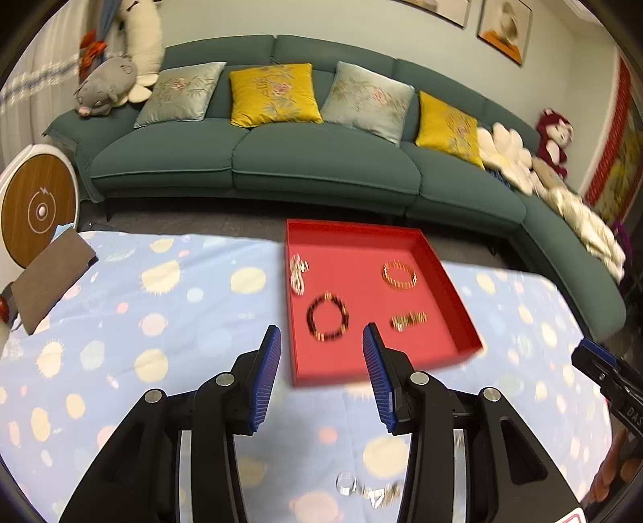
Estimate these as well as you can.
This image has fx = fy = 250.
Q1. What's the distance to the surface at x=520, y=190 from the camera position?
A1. Looks like 1068 millimeters.

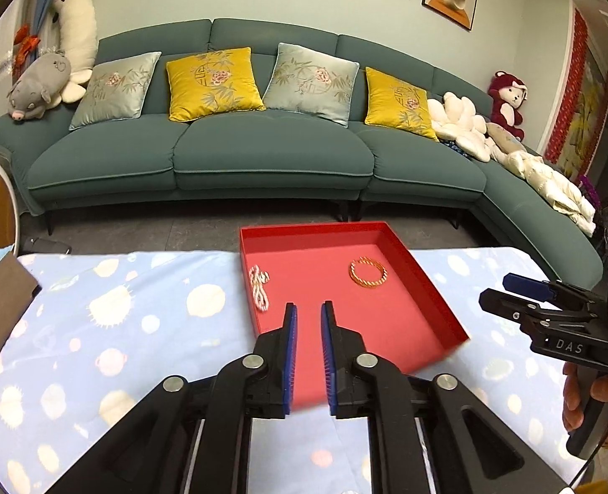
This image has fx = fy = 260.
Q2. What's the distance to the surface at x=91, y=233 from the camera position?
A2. Looks like 855 millimeters.

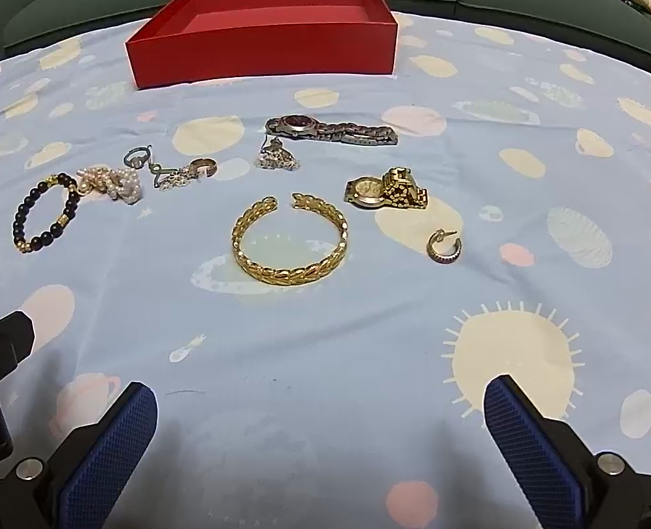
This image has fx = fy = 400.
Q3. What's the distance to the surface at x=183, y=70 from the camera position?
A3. Looks like 316 millimeters.

